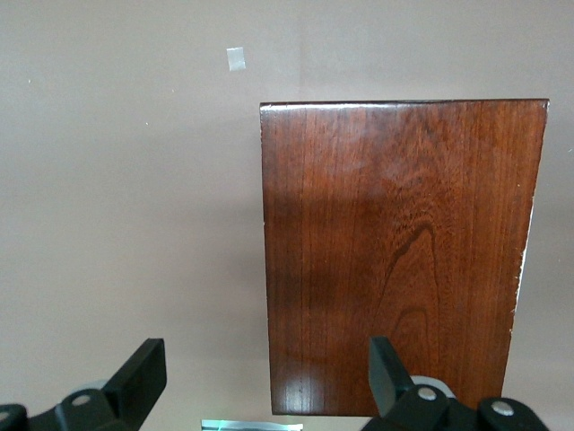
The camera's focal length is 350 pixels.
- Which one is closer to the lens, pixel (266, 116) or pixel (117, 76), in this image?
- Between pixel (266, 116) and pixel (117, 76), the one closer to the camera is pixel (266, 116).
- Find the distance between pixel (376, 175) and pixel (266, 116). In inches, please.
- The vector from pixel (376, 175) to pixel (266, 116) has a length of 4.5 inches.
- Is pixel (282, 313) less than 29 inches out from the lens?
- Yep
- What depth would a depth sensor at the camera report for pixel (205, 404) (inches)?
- The depth of pixel (205, 404) is 25.6 inches.
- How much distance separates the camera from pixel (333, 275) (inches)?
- The estimated depth of pixel (333, 275) from the camera is 13.8 inches.
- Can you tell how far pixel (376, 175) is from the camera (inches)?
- Measured from the camera, pixel (376, 175) is 12.7 inches away.
